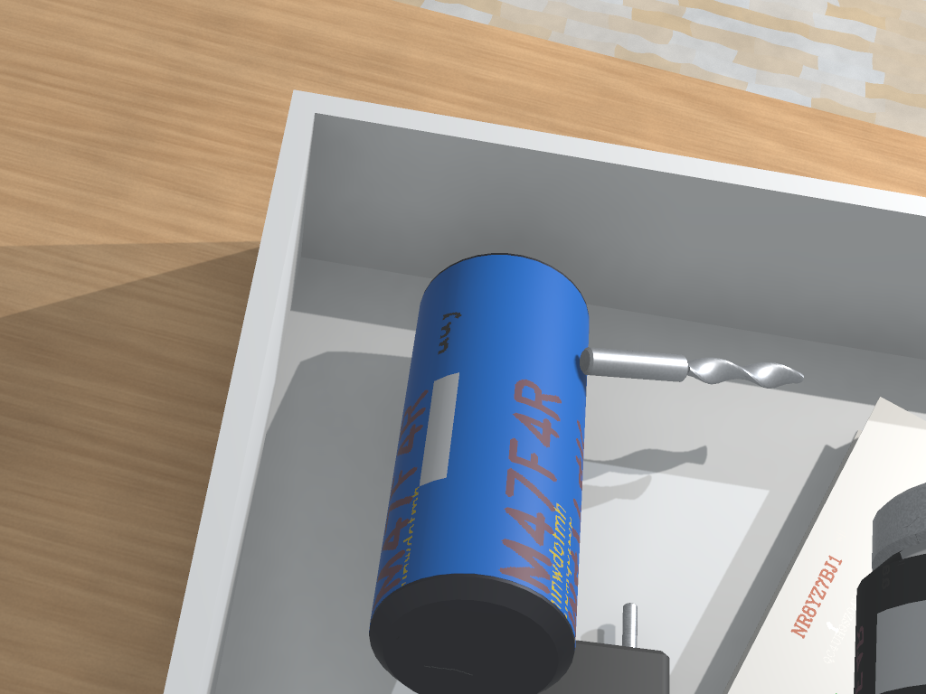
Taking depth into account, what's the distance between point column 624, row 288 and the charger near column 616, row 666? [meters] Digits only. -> 0.136
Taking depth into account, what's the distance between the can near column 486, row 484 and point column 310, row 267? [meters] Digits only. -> 0.147
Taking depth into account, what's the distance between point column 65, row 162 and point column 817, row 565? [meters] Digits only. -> 0.281
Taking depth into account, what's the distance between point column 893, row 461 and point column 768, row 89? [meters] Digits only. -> 1.054
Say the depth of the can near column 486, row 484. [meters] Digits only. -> 0.435
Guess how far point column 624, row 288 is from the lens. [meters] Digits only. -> 0.554
